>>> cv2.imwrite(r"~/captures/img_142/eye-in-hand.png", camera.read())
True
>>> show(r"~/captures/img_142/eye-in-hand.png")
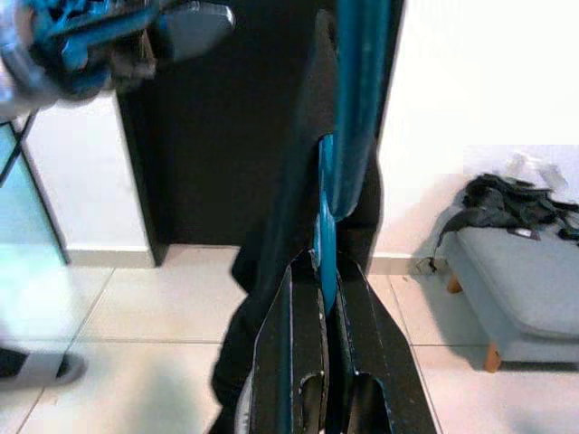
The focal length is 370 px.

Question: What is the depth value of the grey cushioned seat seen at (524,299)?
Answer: 880 mm

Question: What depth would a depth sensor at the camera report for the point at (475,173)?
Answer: 1183 mm

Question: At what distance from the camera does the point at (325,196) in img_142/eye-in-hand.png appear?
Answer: 72 mm

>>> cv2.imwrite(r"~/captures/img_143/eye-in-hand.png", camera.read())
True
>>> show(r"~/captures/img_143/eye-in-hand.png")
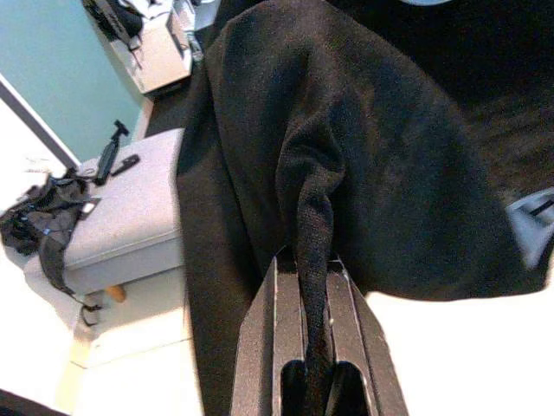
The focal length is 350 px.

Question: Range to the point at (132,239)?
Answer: 931 mm

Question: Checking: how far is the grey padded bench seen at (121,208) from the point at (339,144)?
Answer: 1009 mm

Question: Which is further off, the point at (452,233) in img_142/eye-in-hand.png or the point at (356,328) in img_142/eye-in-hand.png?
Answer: the point at (452,233) in img_142/eye-in-hand.png

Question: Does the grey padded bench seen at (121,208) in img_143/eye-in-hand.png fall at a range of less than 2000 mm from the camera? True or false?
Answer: true

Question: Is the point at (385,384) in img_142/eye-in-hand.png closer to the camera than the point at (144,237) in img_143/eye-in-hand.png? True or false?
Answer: true

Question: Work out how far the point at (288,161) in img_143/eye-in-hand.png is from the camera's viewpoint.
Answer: 93 mm

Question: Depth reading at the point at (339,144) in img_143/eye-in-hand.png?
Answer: 98 mm

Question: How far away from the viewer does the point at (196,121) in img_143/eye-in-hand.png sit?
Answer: 154 mm

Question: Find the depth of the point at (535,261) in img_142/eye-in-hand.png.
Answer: 979 mm

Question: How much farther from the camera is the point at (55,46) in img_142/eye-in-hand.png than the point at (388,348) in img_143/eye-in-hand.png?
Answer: 136 mm

